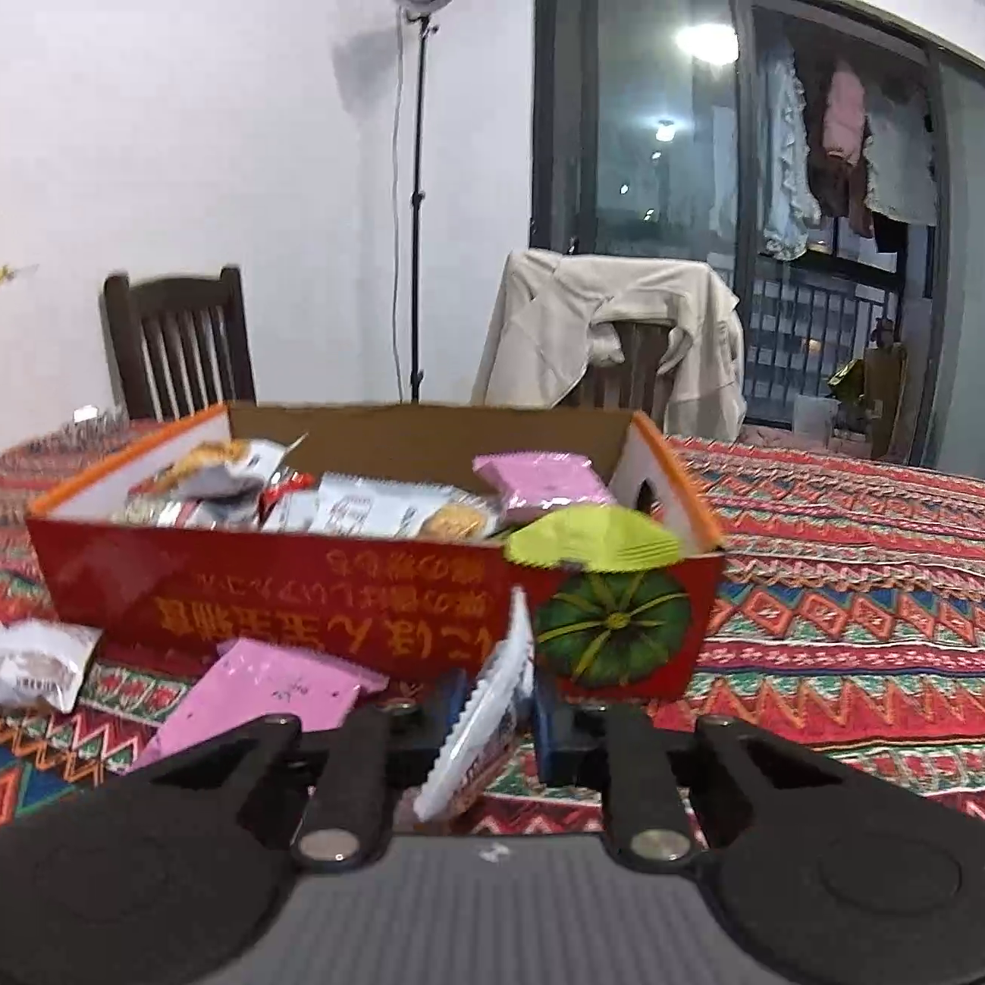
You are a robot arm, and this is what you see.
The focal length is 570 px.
Input: If I crop a thin strip at a time from the right side, which of the pink packet at (x=261, y=697) or the yellow-green packet at (x=595, y=538) stays in the picture longer?
Output: the pink packet
Input: Moving the pink packet at (x=261, y=697) only sideways to close the gap with the yellow-green packet at (x=595, y=538), does it go left or right?
Output: right
